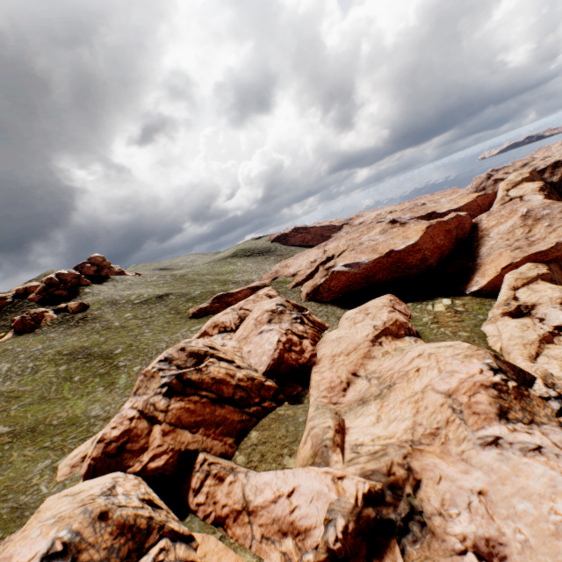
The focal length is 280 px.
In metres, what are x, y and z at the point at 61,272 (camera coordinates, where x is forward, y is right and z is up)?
(64.12, -50.20, 1.90)

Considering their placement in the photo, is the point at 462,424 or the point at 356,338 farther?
the point at 356,338

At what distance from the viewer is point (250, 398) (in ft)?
91.5

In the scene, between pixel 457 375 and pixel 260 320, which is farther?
pixel 260 320

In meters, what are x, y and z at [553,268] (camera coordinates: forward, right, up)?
(38.94, 37.78, 1.76)

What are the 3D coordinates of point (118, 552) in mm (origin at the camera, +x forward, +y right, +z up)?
(14812, -8540, -14326)

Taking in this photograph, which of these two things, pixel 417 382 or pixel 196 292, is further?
pixel 196 292

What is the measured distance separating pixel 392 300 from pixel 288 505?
3229 centimetres

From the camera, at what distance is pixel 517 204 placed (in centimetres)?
5553

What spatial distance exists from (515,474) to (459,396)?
5.05 m

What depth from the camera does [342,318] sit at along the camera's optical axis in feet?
143

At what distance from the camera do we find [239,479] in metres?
20.6

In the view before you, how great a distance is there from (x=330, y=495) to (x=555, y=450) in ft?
41.6

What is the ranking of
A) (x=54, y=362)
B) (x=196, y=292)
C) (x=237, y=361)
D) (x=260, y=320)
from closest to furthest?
(x=237, y=361)
(x=260, y=320)
(x=54, y=362)
(x=196, y=292)

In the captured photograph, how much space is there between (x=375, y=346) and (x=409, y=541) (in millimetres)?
18535

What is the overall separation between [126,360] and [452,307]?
4807 cm

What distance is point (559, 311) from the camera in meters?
31.9

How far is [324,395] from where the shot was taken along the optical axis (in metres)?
28.0

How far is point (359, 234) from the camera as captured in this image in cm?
7794

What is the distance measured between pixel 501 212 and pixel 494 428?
57056mm

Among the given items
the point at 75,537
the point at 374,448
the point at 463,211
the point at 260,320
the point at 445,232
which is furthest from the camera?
the point at 463,211

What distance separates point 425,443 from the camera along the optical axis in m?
19.2

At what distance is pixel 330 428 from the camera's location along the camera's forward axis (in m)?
22.0
